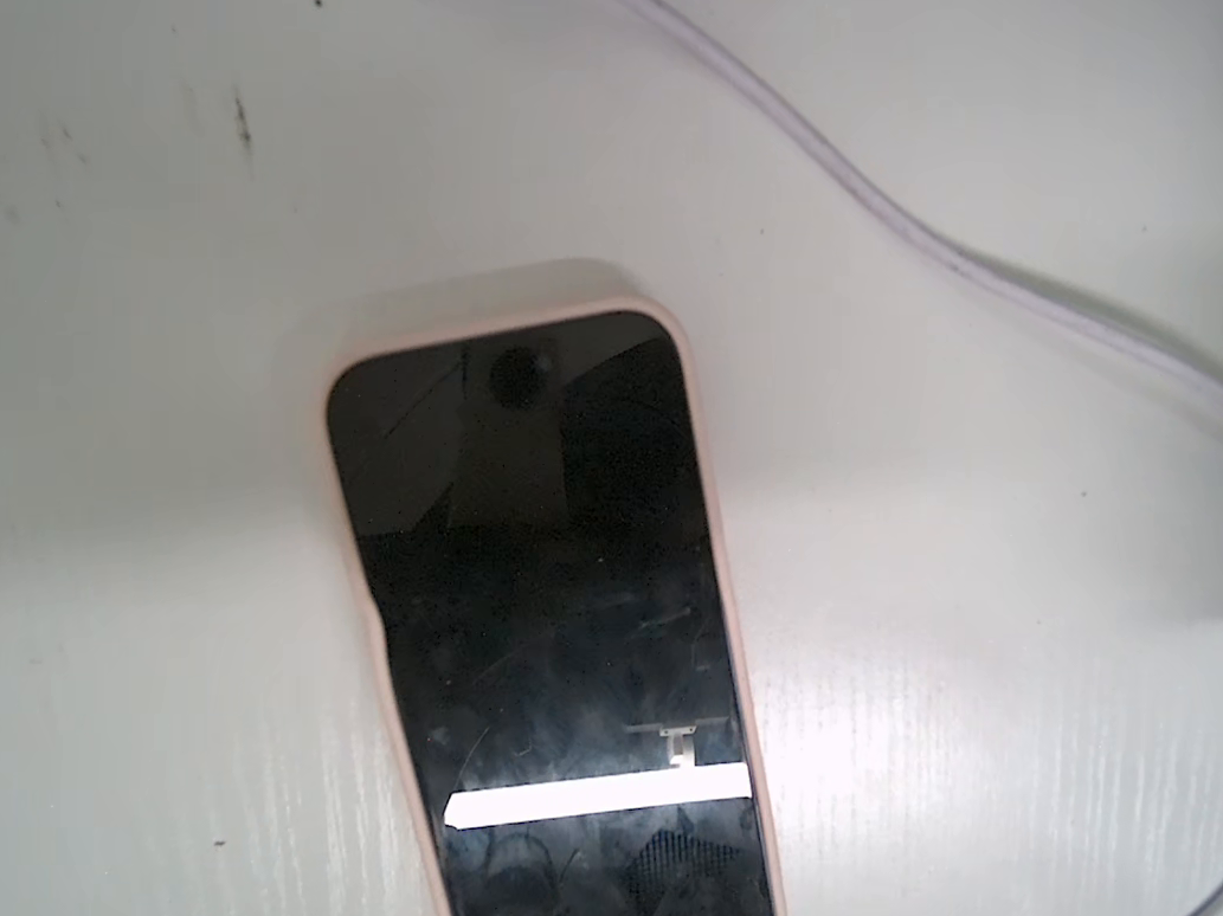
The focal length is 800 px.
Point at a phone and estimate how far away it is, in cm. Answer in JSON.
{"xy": [514, 446], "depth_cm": 15.7}
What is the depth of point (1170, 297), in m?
0.19
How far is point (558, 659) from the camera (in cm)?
16.7
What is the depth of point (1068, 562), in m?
0.20
